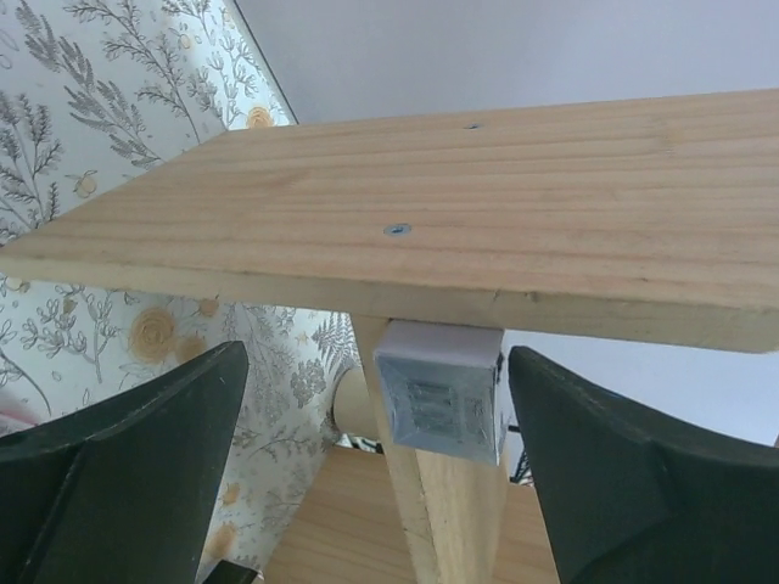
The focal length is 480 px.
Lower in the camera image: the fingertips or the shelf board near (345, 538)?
The shelf board near (345, 538) is lower in the camera image.
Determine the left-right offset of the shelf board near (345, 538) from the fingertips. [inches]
1.4 inches to the left to line up with the shelf board near (345, 538).
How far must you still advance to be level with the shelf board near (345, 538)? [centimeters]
Roughly 3.8 centimeters ahead of the tips.
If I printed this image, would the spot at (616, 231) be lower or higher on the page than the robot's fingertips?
In the image, the spot at (616, 231) appears higher than the robot's fingertips.
